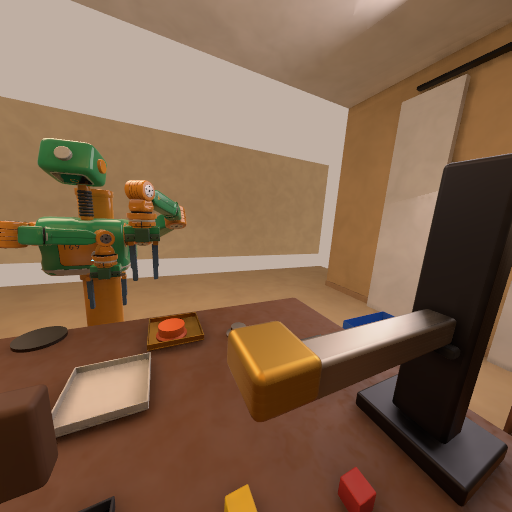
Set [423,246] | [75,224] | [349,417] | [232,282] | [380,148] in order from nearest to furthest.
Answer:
[349,417] → [75,224] → [423,246] → [380,148] → [232,282]

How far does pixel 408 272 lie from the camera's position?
2.335m

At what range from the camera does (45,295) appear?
100.70 inches

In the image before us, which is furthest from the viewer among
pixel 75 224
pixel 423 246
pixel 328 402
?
pixel 423 246

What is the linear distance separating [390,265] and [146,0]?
3.474 metres

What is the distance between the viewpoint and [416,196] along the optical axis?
7.350ft

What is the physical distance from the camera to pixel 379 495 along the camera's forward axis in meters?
0.268

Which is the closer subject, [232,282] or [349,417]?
[349,417]

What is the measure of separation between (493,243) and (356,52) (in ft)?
9.232

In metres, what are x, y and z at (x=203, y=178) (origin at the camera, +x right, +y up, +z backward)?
(-1.259, 1.858, -4.901)

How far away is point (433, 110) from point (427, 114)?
52 millimetres

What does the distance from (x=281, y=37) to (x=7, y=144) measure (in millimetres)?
4726

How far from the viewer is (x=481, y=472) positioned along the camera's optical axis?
27.4 cm

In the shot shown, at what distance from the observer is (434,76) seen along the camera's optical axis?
7.012 ft

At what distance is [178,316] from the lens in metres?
0.661

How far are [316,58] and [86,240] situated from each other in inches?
110.75

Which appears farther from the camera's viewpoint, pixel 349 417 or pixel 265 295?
pixel 265 295

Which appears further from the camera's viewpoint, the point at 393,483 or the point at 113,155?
the point at 113,155

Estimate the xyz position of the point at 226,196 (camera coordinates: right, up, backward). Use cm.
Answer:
(-75.3, 151.9, -521.9)

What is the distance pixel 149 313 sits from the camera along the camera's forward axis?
2.266 meters

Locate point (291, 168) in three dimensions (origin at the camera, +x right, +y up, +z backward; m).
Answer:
(1.015, 2.502, -5.843)

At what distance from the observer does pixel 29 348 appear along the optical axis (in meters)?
0.486

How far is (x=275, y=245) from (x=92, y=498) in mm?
5963
